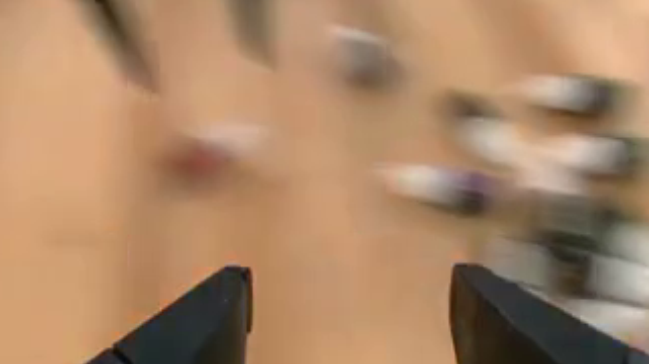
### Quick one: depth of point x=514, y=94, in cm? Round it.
36 centimeters

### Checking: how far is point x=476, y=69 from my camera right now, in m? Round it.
0.37 meters

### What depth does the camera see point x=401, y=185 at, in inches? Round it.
13 inches

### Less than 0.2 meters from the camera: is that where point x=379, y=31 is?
no

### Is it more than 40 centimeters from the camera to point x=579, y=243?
no

